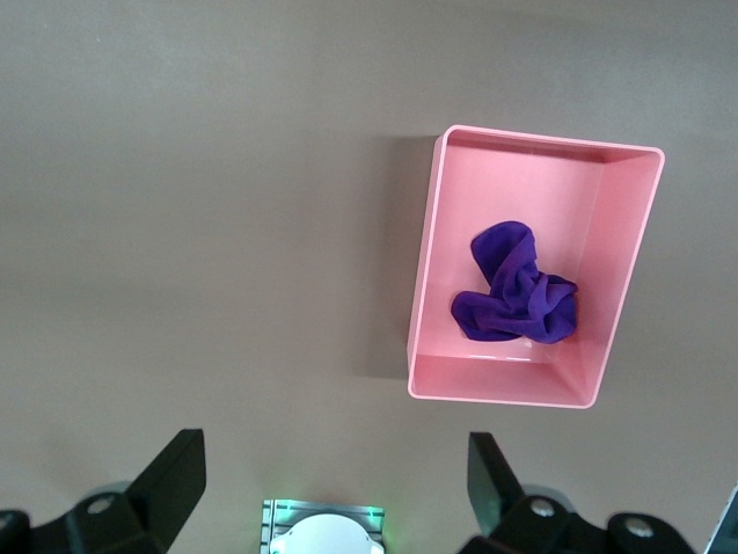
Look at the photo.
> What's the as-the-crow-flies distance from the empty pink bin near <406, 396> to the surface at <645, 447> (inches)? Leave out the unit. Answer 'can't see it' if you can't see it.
can't see it
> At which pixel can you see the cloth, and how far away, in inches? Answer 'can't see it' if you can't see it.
<516, 303>, 21.4 inches
